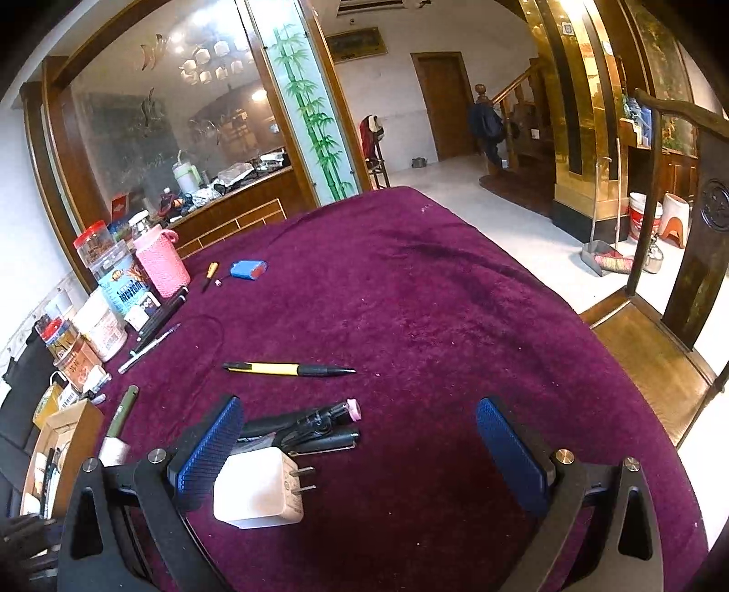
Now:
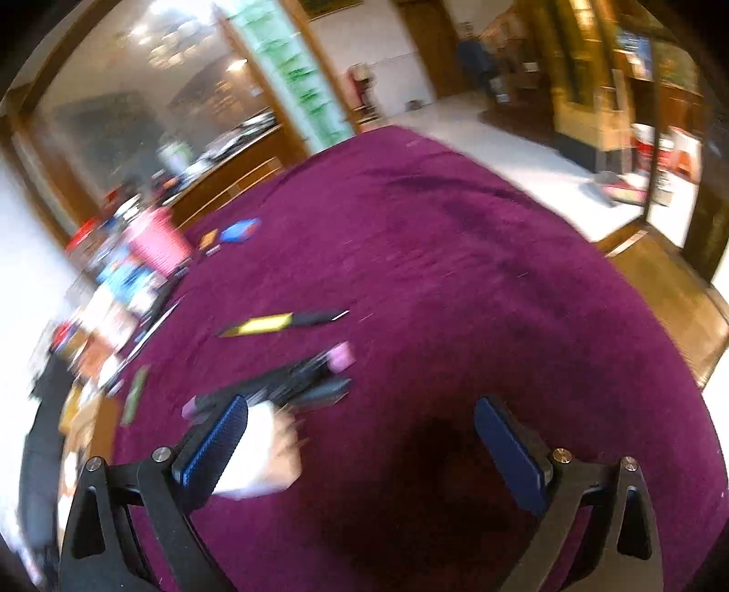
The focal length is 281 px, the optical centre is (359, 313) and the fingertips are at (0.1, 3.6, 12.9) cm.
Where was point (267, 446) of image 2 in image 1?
[274, 474]
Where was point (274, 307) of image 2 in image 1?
[284, 352]
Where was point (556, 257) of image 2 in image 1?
[551, 333]
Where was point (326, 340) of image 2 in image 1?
[336, 394]
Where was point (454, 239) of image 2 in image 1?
[461, 310]
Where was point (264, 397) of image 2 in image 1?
[275, 440]
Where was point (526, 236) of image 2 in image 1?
[526, 313]
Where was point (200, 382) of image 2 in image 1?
[199, 412]
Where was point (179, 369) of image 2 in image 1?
[176, 395]
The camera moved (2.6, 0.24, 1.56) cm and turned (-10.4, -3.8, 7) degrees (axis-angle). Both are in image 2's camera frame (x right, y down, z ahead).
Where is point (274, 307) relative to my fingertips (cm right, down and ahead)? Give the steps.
Match in image 1: (284, 352)
Lens distortion: small
Corrected for the turn = (284, 352) rotated by (10.4, 3.8, -7) degrees = (306, 308)
Parallax in x = 306 - 274 = 32 px
Pixels from centre = 306 - 359 = -53 px
Depth = (focal length * move right - pixels from centre * move ahead) / parallax = (281 * 2.6 - (-53) * 1.56) / 32 = (730.6 - (-82.68)) / 32 = 813.28 / 32 = 25.4 cm
Right of the camera: about -8.0 cm
Down from the camera: about -0.6 cm
From the fingertips = (right, down, depth) - fingertips = (-8.0, -0.6, 25.4) - (0.1, 3.6, 12.9) = (-8.1, -4.2, 12.5) cm
If I closed now, would that point be between the fingertips? no
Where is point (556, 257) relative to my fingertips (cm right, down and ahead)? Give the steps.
Match in image 1: (551, 333)
Lens distortion: too large to triangulate
Depth: about 14.5 cm
Right of the camera: about 12.6 cm
Down from the camera: about -3.6 cm
From the fingertips = (right, down, depth) - fingertips = (12.6, -3.6, 14.5) - (0.1, 3.6, 12.9) = (12.5, -7.2, 1.6) cm
If I closed now, would that point be between the fingertips? no
